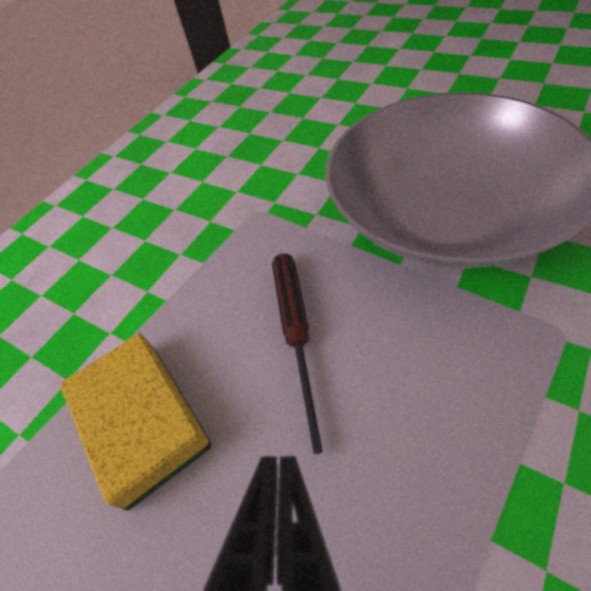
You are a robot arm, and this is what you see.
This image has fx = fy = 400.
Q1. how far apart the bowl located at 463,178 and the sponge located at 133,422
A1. approx. 31.0 cm

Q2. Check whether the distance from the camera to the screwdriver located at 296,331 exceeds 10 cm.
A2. yes

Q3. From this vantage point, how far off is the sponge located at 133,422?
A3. approx. 23.2 cm

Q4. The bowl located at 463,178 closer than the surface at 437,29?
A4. yes

